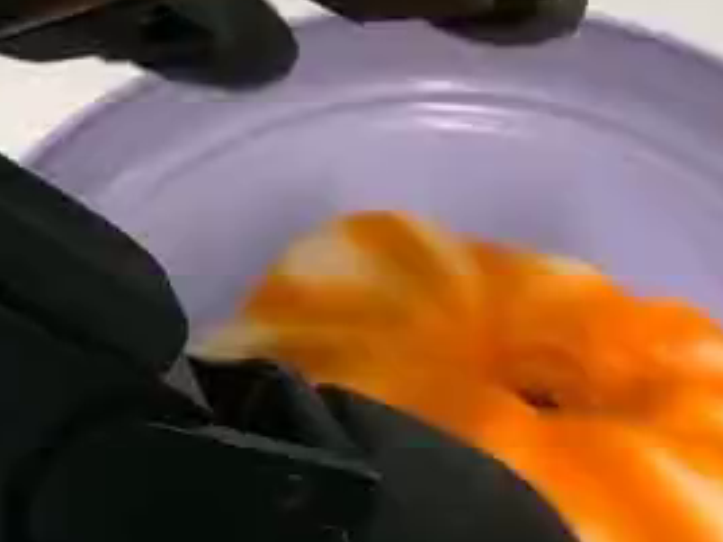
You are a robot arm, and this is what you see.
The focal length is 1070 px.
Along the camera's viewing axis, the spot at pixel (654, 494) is 0.15 metres out.
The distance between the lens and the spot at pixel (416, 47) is 0.25 metres.
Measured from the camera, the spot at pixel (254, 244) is 0.23 metres away.
